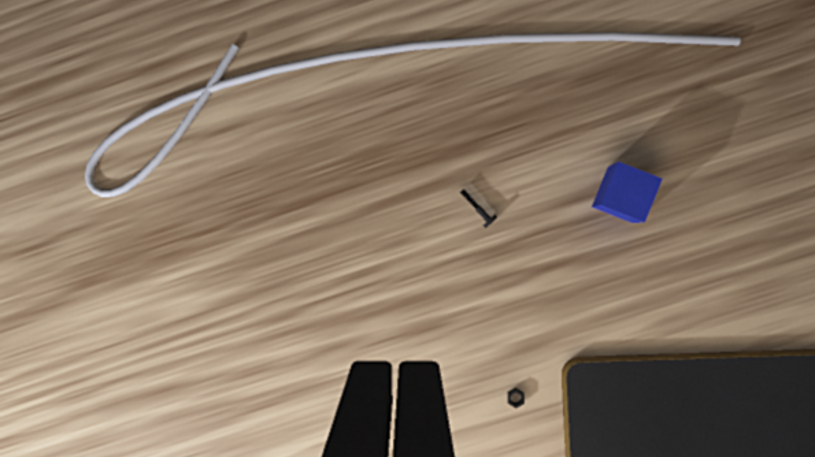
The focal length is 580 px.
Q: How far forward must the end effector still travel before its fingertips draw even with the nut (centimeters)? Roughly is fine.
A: Still 20 cm.
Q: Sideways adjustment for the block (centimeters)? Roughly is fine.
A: Looks like 11 cm right.
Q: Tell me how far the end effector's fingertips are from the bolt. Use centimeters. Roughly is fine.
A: That's about 25 cm.
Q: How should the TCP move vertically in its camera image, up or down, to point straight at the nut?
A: Shift down, then it points at the nut.
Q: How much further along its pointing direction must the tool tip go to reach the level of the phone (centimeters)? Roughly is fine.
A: Something like 18 cm.
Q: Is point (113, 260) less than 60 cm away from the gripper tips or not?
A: Yep.
